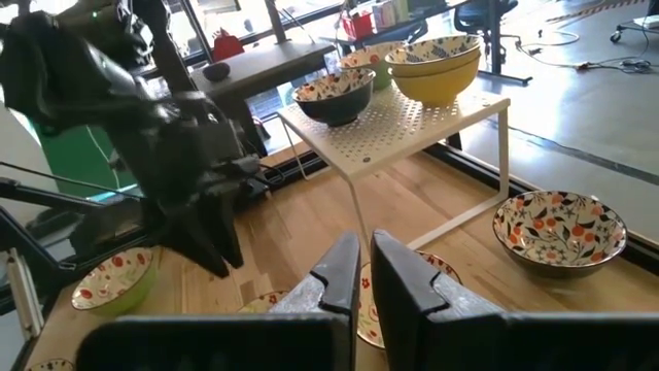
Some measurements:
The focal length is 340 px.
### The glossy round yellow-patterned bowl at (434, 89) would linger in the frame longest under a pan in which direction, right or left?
Right

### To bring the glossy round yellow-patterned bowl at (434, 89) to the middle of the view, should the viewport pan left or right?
Right

